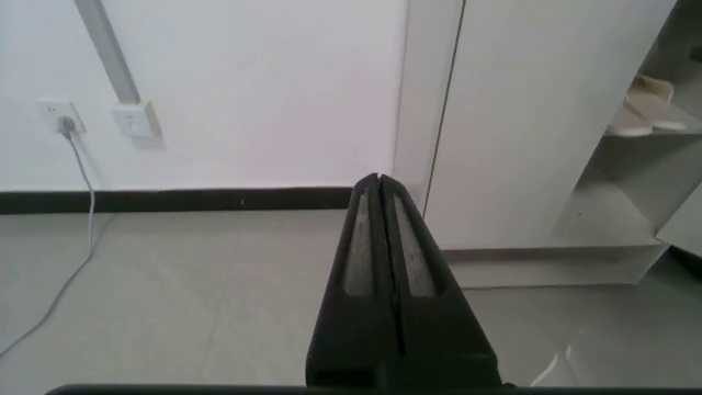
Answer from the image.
camera range to the spot at (x=80, y=270) = 29.6 inches
spatial distance the spot at (x=328, y=176) to the spot at (x=268, y=85) = 9.6 inches
est. distance the spot at (x=343, y=145) to the spot at (x=80, y=270) = 24.4 inches
distance camera to the spot at (x=570, y=232) = 26.4 inches
camera depth of the spot at (x=343, y=145) = 31.0 inches
